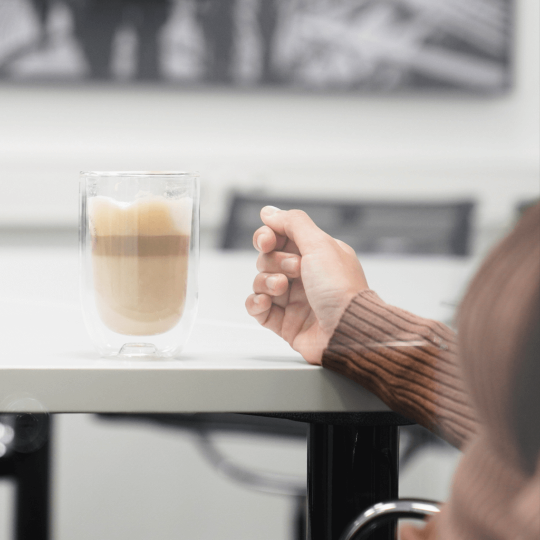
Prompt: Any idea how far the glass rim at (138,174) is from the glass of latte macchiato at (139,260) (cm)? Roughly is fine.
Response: Close to 6 centimetres.

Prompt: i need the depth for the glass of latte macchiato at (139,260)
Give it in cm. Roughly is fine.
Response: About 67 centimetres from the camera.

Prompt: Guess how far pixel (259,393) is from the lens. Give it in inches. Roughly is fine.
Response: Depth: 25 inches.

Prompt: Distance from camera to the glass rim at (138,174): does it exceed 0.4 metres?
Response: Yep.

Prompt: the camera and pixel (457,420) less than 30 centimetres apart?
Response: Nope.

